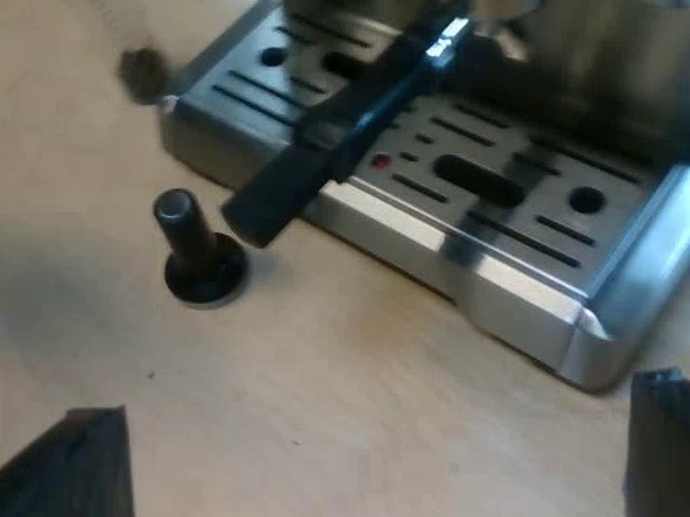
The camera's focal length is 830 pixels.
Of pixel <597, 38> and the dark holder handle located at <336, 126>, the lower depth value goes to the dark holder handle located at <336, 126>.
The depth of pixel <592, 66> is 17.4 inches.
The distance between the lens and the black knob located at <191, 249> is 18.6 inches.
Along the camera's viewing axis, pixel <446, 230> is 17.2 inches out.
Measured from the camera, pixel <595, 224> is 16.7 inches away.
